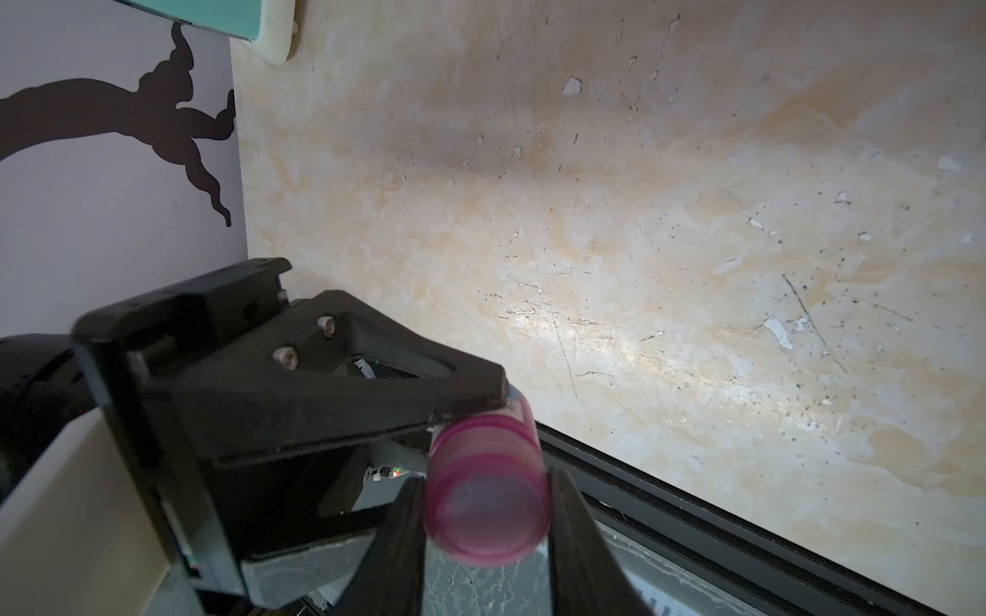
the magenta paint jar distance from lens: 87 millimeters
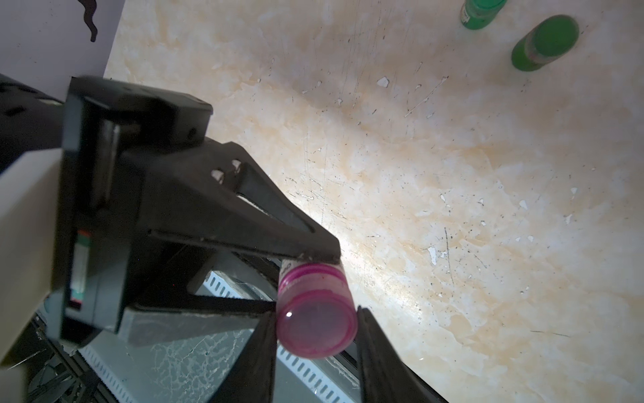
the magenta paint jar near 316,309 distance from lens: 89 millimeters
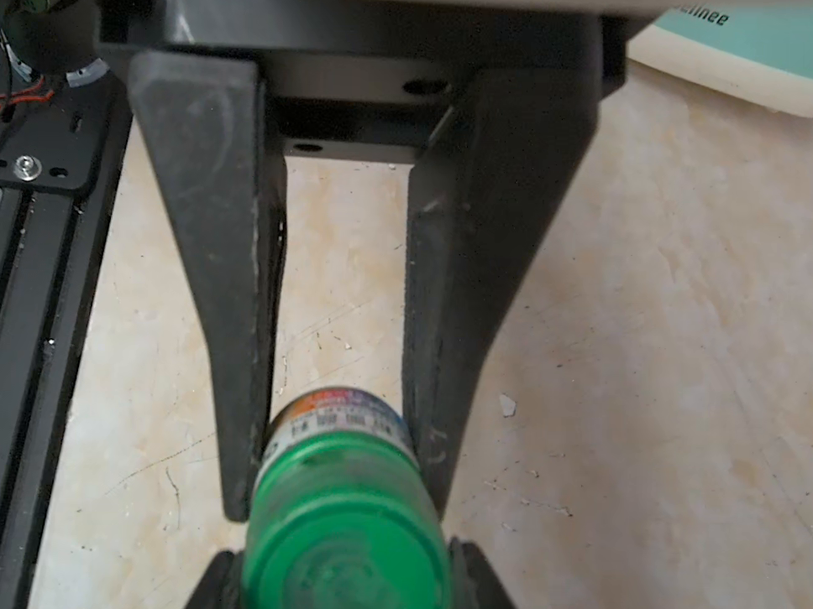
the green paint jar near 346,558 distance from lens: 86 millimeters
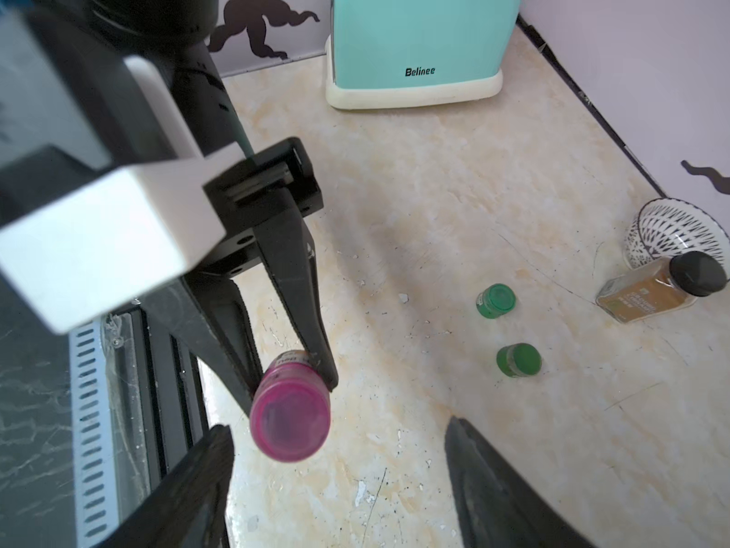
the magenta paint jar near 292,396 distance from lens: 125 millimeters
